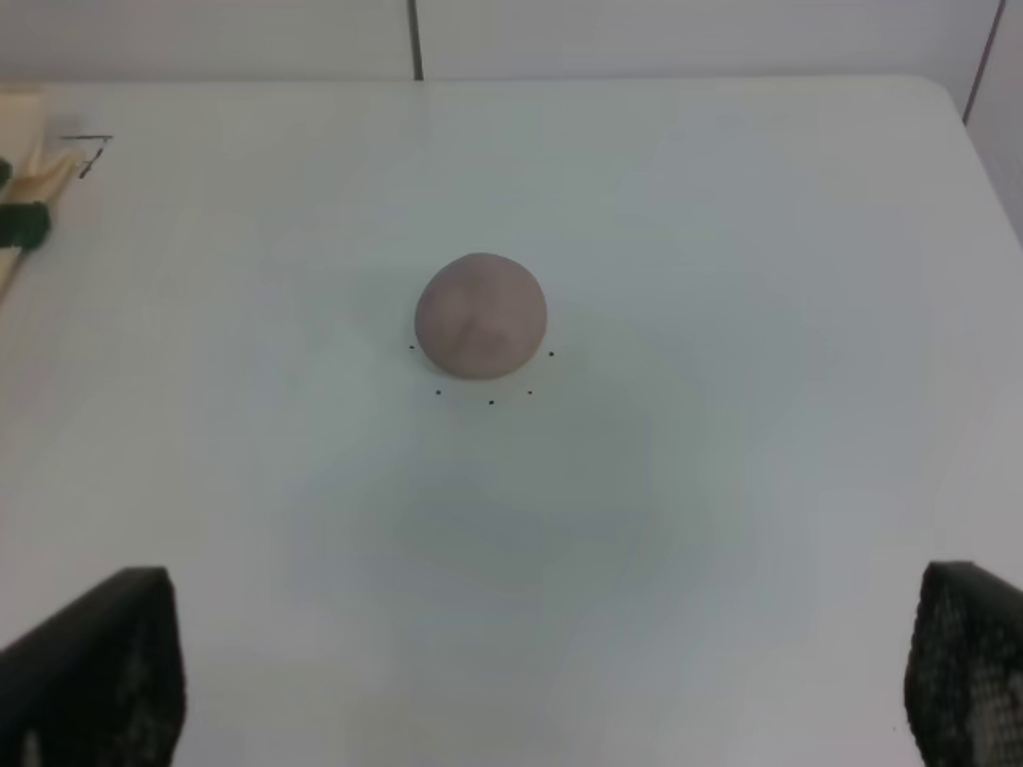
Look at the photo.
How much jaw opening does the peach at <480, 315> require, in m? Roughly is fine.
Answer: I'd say 0.06 metres.
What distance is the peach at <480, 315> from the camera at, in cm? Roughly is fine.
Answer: I'd say 47 centimetres.
